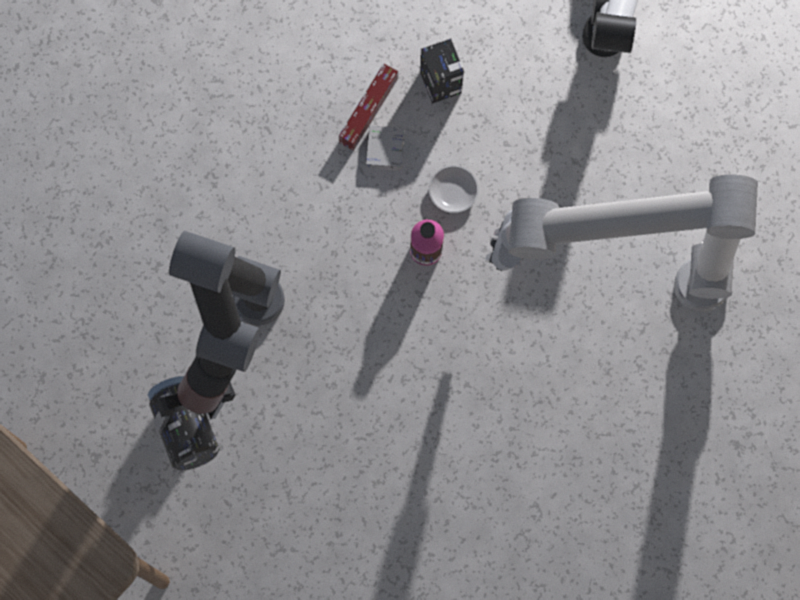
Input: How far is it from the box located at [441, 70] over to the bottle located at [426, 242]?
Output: roughly 1.1 feet
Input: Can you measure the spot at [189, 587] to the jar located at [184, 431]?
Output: Straight line: 1.4 feet.
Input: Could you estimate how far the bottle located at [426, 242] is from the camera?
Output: Somewhere near 10.8 feet.
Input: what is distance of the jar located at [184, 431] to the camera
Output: Maybe 9.7 feet.
